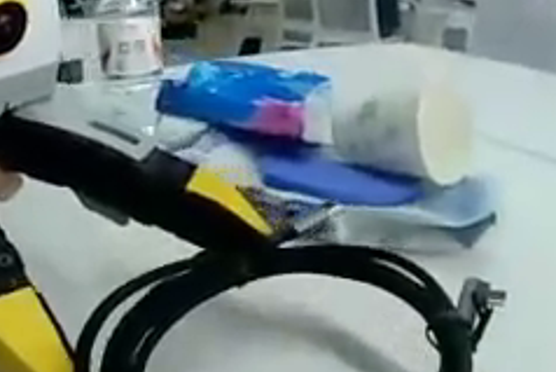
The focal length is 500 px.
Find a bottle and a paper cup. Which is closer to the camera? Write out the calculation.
Bottle: pixel (129, 22), depth ≈ 40.3 cm
Paper cup: pixel (409, 129), depth ≈ 29.3 cm
Comparison: 29.3 < 40.3
Closer to the camera: paper cup
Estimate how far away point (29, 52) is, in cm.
18.1
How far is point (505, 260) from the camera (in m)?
0.26
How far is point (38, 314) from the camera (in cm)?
13.6
